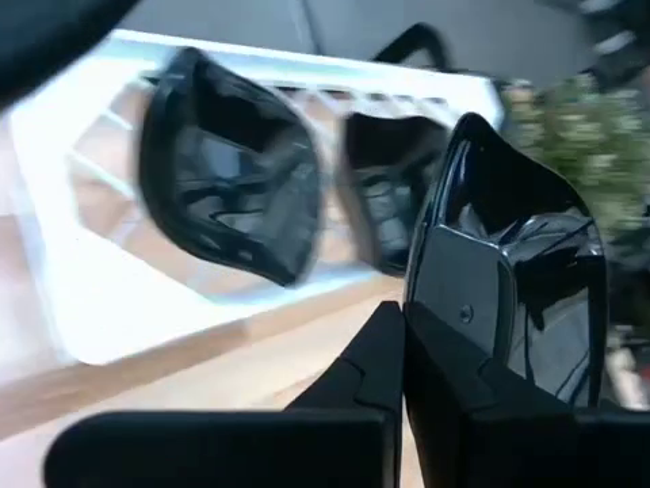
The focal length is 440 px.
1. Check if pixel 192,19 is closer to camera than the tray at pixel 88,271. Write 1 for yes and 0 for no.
0
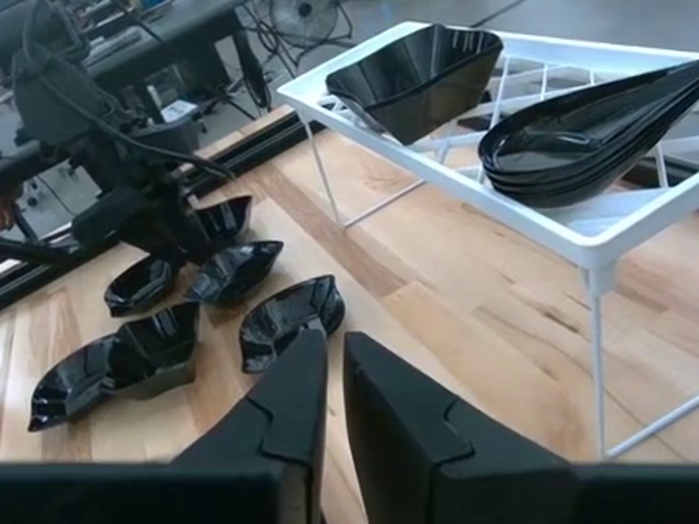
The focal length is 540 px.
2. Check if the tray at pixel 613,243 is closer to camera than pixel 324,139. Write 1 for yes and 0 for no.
1
